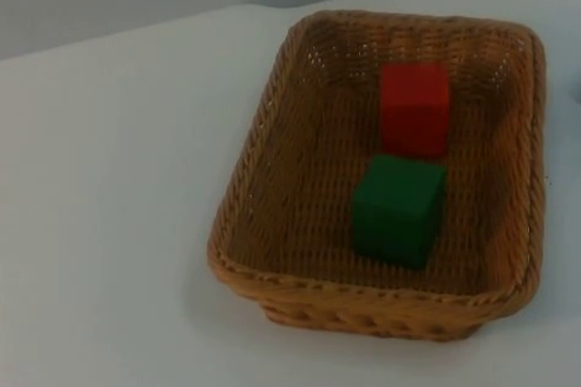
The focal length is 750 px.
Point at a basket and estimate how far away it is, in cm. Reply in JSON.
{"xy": [280, 236], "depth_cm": 52.1}
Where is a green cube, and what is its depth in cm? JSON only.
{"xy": [397, 199], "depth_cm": 46.8}
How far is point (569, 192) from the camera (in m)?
0.554
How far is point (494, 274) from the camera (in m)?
0.465
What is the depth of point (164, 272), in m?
0.522
